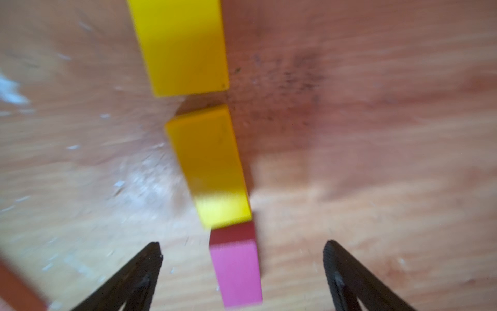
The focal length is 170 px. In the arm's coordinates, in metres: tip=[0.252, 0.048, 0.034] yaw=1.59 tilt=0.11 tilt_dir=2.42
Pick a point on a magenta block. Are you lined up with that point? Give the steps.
Magenta block: pixel (232, 243)
Going straight down, the gripper lands at: (244, 243)
Gap right in the image: about -0.007 m
Gap up in the image: about -0.001 m
Image right, in the arm's axes = (cos(yaw), sin(yaw)) = (cos(1.59), sin(1.59)) = (-0.019, 1.000)
Image up, in the arm's axes = (-sin(yaw), cos(yaw)) = (-1.000, -0.019)
Move = gap right * image right + gap up * image up = -0.007 * (-0.019, 1.000) + (-0.001) * (-1.000, -0.019) = (0.001, -0.007) m
Target = tip + move = (0.252, 0.048) + (0.001, -0.007) = (0.253, 0.041) m
Length of the move = sqrt(0.001^2 + (-0.007)^2) = 0.007 m
Lined up (within 0.02 m)? 0.007 < 0.02, so yes
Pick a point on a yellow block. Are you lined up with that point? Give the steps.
Yellow block: pixel (178, 27)
Going straight down, the gripper lands at: (244, 243)
Gap right in the image: about -0.025 m
Gap up in the image: about 0.098 m
Image right, in the arm's axes = (cos(yaw), sin(yaw)) = (cos(1.59), sin(1.59)) = (-0.019, 1.000)
Image up, in the arm's axes = (-sin(yaw), cos(yaw)) = (-1.000, -0.019)
Move = gap right * image right + gap up * image up = -0.025 * (-0.019, 1.000) + 0.098 * (-1.000, -0.019) = (-0.098, -0.027) m
Target = tip + move = (0.252, 0.048) + (-0.098, -0.027) = (0.154, 0.021) m
Length of the move = sqrt((-0.098)^2 + (-0.027)^2) = 0.102 m
Lined up (within 0.02 m)? 0.102 >= 0.02, so no
